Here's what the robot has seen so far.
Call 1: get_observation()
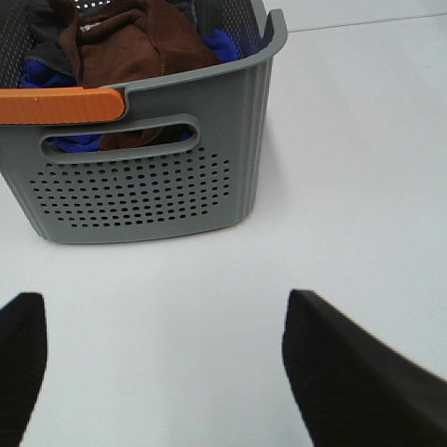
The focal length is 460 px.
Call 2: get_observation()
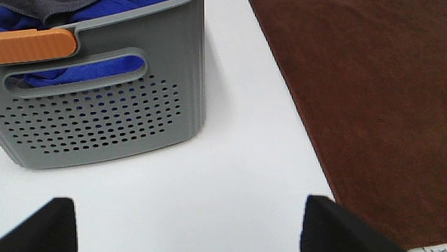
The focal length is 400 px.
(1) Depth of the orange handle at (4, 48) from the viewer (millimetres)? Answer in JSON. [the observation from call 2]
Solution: {"result_mm": 309}
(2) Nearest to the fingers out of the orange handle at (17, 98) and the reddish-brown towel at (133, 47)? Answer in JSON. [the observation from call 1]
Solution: {"result": "orange handle"}
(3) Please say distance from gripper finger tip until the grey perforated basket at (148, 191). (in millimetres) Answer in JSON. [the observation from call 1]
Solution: {"result_mm": 280}
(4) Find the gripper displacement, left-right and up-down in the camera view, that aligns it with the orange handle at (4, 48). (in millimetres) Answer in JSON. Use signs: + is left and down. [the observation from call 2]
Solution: {"left_mm": 139, "down_mm": -14}
